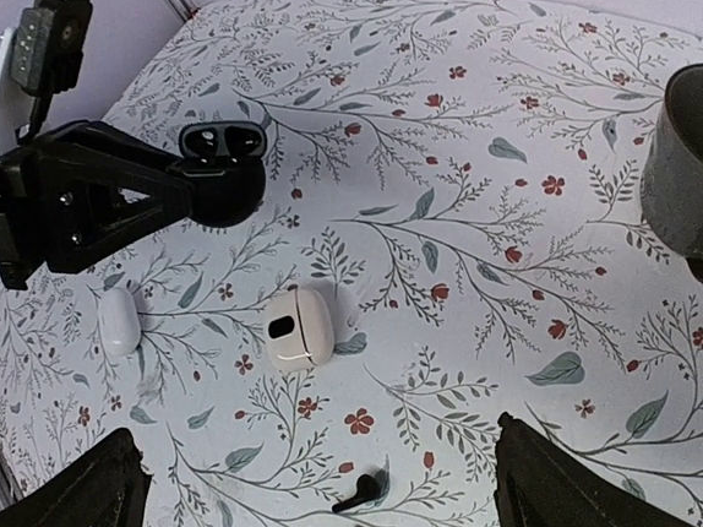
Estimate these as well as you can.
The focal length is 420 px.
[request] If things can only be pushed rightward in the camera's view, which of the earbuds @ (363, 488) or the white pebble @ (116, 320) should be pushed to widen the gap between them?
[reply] the earbuds
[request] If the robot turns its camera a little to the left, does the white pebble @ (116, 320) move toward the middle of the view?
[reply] yes
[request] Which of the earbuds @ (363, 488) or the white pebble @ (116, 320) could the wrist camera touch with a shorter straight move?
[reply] the earbuds
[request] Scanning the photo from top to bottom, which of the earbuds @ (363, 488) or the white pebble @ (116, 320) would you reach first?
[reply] the white pebble
